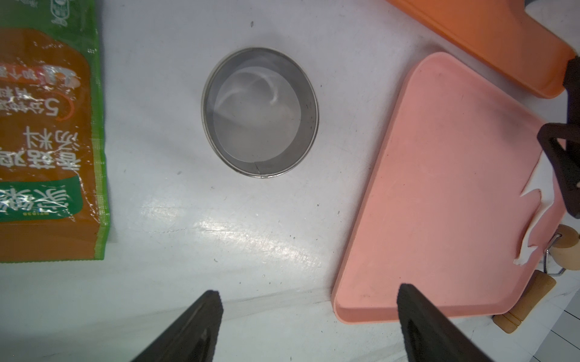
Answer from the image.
What's the distance from the claw tips to the orange tray at (490,28)? No need to be exact.
Straight-line range from the fingertips to the orange tray at (490,28): 0.29 metres.
is the gripper right of the pink board at (444,217)
no
What advance is still needed to bring the fingertips level with the pink board at (444,217)? No need to be exact.
Projected onto the approach axis, the distance from the fingertips to the pink board at (444,217) comes to 0.14 metres.
